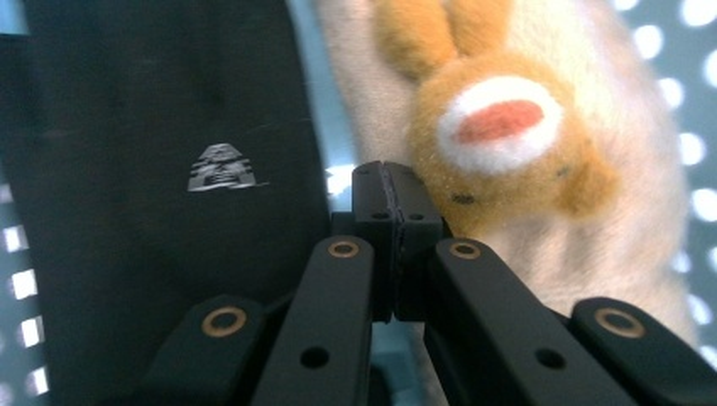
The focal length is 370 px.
**What is the distance between the camera and the spot at pixel x=26, y=190 in inches?**
4.2

**Give me the range from the camera to the spot at pixel x=212, y=256. [inches]**
4.1

**What distance separates the spot at pixel x=239, y=134 from the camera in inches?**
4.3

